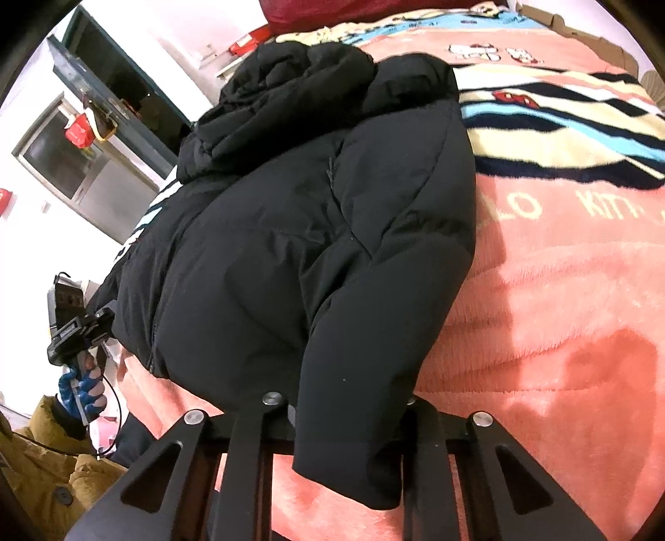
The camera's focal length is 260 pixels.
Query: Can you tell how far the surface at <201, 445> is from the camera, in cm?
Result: roughly 5.6 cm
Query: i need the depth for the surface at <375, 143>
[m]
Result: roughly 0.178 m
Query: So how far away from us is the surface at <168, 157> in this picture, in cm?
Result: roughly 166.9 cm
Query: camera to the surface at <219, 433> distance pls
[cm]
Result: roughly 6.5 cm
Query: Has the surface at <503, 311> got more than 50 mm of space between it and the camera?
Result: yes
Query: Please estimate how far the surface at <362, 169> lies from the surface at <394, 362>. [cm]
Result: roughly 13.3 cm
